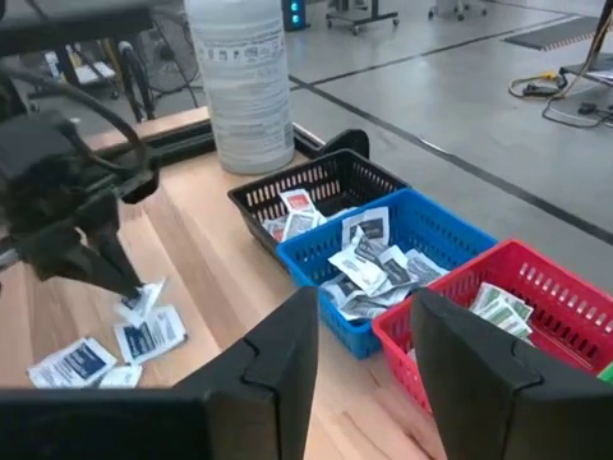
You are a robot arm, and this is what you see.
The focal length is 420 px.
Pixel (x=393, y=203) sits 39.7 cm from the camera.
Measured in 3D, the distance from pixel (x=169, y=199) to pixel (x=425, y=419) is 39.1 cm.
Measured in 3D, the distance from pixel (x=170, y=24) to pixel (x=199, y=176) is 324.5 cm.
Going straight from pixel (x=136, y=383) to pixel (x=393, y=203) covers 26.8 cm.
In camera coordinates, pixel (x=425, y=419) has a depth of 28.0 cm.
